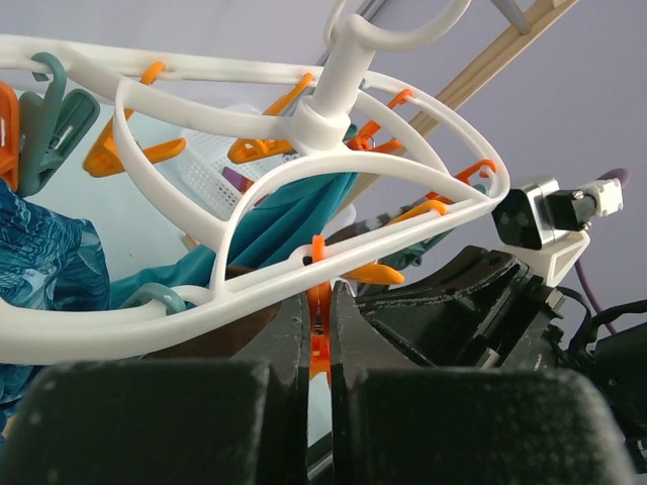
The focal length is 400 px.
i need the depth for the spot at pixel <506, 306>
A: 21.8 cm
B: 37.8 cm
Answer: A
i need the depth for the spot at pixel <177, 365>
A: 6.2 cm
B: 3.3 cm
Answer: B
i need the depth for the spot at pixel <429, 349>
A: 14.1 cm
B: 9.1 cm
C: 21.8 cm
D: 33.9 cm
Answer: C
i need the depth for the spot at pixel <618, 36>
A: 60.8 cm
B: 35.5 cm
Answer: A
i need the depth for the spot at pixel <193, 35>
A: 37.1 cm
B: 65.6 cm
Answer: B
